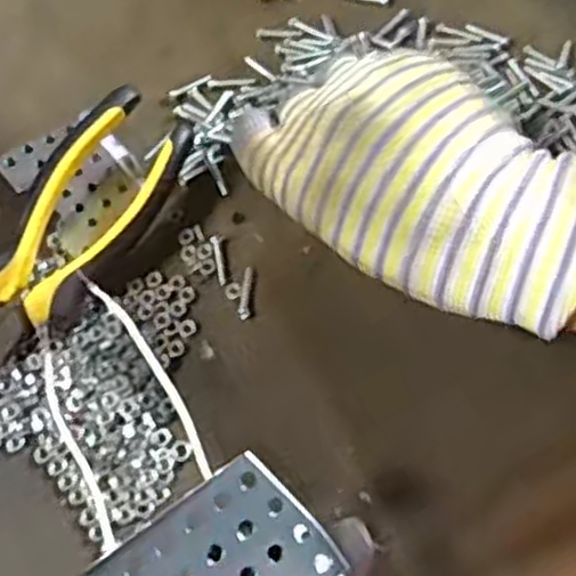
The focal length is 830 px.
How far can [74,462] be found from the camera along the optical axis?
1.095 ft

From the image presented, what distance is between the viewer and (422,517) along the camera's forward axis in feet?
1.065

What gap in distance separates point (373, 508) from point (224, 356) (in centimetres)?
8.4

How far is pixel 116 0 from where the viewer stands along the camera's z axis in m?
0.422

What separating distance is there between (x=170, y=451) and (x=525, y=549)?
5.42 inches

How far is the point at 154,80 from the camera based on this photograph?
404mm

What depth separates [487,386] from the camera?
34.5cm

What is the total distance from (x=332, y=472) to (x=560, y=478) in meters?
0.087

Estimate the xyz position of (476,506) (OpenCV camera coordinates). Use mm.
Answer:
(71, 82, 326)

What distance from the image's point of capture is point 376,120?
0.912 ft

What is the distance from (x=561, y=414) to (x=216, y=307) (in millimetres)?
146

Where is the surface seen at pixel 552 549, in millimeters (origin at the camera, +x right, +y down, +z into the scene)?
(97, 95, 320)

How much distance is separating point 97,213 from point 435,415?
0.170 m

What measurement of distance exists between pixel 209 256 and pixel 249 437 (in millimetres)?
81

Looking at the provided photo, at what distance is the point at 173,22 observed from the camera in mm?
415

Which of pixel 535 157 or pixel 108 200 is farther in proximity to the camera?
pixel 108 200

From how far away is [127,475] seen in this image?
0.330m

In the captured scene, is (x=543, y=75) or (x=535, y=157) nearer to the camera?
(x=535, y=157)

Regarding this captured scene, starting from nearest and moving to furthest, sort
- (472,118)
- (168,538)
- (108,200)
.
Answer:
1. (168,538)
2. (472,118)
3. (108,200)

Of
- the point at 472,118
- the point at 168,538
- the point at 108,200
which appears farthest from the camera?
the point at 108,200

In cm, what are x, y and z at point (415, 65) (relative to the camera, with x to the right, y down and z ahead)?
(4.5, -7.9, 29.1)

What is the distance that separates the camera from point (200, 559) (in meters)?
0.244
